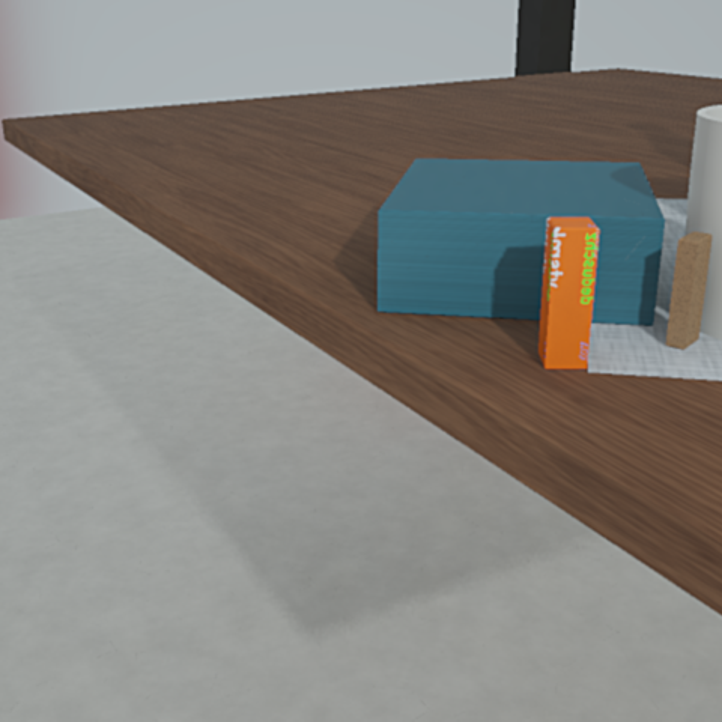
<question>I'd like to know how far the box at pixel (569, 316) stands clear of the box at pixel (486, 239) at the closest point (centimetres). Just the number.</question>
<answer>4.0</answer>
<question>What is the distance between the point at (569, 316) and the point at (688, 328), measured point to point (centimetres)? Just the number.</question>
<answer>6.5</answer>
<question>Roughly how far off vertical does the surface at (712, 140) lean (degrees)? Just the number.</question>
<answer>0</answer>
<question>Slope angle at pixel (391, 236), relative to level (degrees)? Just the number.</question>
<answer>90</answer>
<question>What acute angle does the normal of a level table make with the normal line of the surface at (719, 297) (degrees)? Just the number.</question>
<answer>84</answer>
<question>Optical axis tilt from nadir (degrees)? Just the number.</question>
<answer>68</answer>
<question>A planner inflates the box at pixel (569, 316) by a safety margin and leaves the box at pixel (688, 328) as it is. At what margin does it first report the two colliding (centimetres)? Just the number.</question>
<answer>4.2</answer>
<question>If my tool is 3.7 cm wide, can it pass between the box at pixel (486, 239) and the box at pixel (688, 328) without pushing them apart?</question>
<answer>No.</answer>
